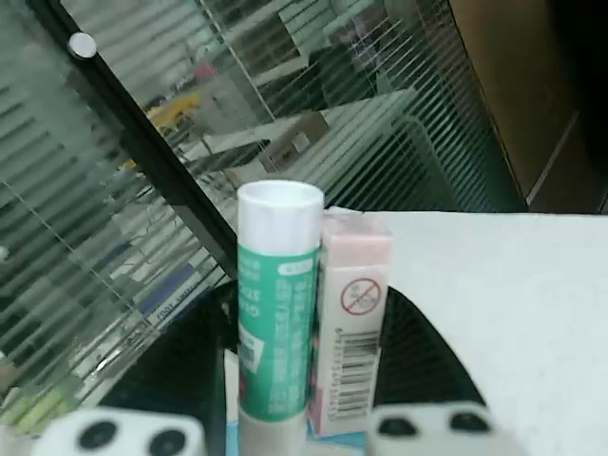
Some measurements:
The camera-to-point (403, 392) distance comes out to 0.084 meters.
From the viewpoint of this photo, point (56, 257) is 0.610 meters away.
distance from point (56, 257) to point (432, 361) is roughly 0.636 meters
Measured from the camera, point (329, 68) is 0.827 meters away.
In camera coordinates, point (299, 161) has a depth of 0.815 meters.
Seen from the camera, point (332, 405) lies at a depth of 0.121 meters.
